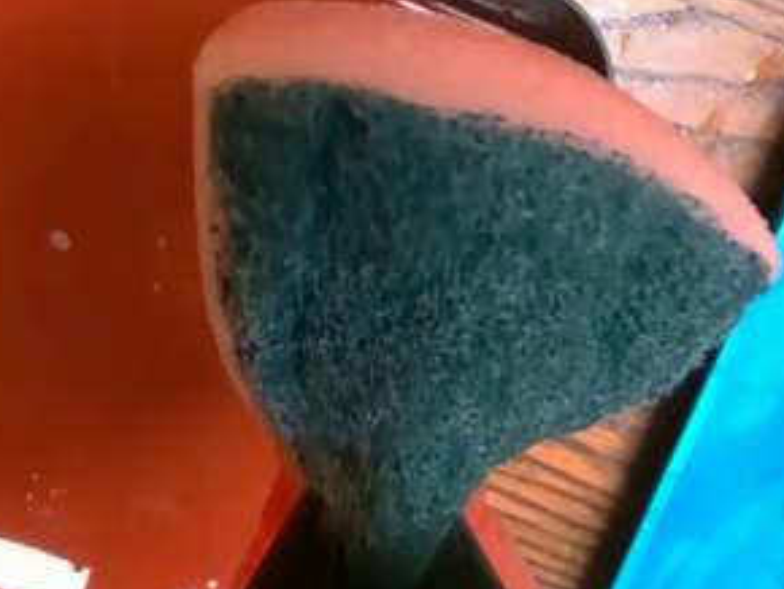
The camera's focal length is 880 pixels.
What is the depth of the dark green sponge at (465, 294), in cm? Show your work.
Real span ≈ 3.9 cm
Endpoints: (303, 81), (569, 429)
Span in pixels = √((569 - 303)² + (429 - 81)²) = 438 px
Depth = focal length × real span / span in pixels = 880 × 3.9 / 438 = 7.8 cm
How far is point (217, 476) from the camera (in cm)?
24.4
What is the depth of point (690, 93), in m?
0.240
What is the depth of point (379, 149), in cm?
7.5
